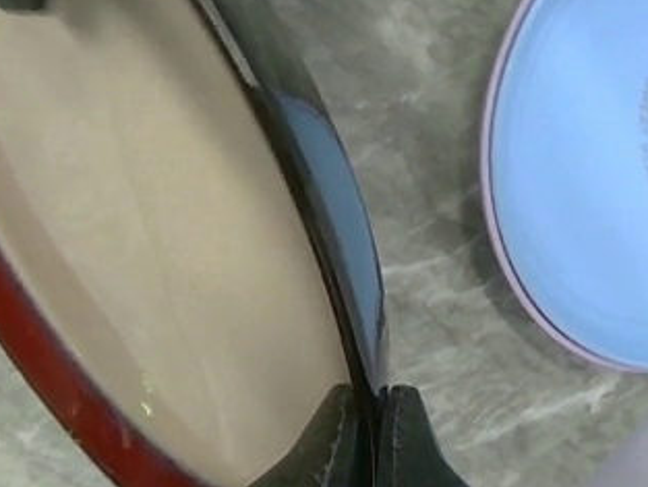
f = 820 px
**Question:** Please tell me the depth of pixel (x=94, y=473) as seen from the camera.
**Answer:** Approx. 304 millimetres.

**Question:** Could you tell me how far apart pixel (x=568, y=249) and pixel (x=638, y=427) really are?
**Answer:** Approx. 119 millimetres.

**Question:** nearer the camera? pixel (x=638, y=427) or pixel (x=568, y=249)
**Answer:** Pixel (x=568, y=249).

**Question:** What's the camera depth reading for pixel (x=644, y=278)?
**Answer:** Approx. 343 millimetres.

